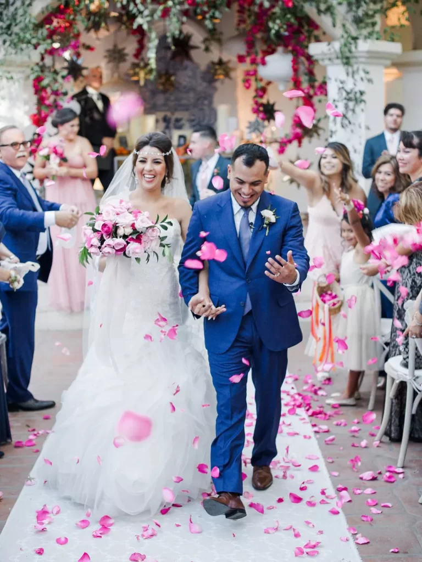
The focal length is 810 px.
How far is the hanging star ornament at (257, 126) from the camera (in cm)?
1086.7
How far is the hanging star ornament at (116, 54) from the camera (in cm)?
1091.4
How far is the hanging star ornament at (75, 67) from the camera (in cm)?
1000.8
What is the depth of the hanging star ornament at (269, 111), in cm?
1075.0
